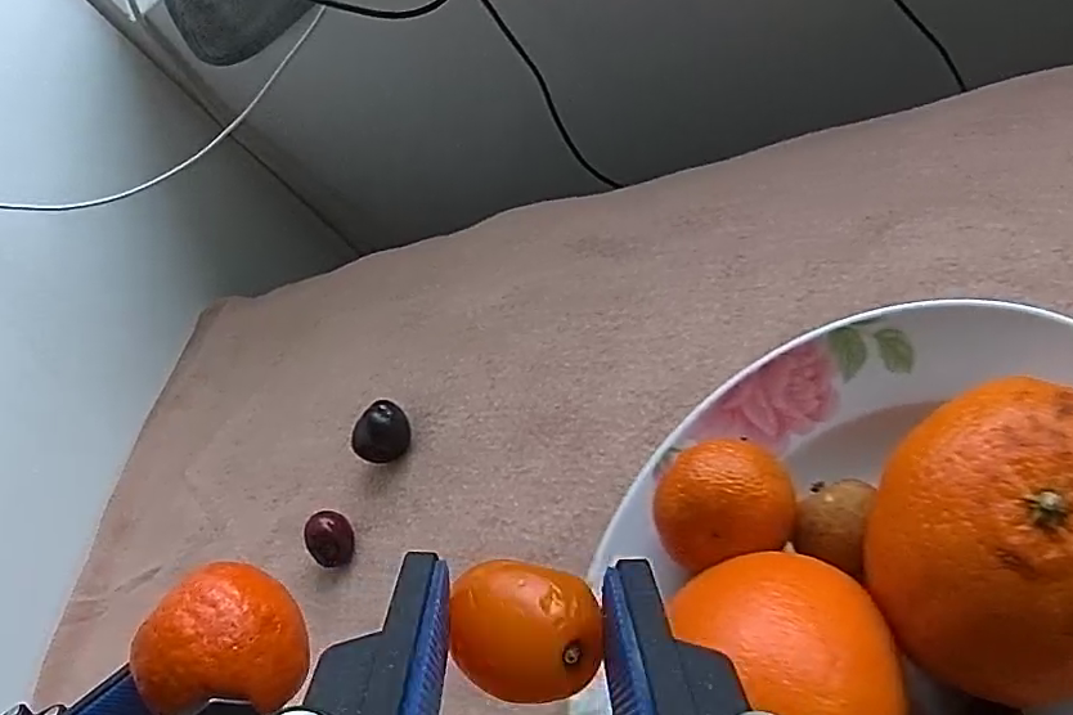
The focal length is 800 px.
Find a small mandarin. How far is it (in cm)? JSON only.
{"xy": [724, 504], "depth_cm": 18.9}
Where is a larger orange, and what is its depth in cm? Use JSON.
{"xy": [1020, 540], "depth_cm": 12.7}
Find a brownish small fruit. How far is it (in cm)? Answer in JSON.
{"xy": [836, 527], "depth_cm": 18.6}
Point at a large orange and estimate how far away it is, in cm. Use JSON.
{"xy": [782, 662], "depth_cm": 13.9}
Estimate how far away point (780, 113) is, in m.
0.449
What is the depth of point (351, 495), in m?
0.354
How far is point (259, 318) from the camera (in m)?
0.508
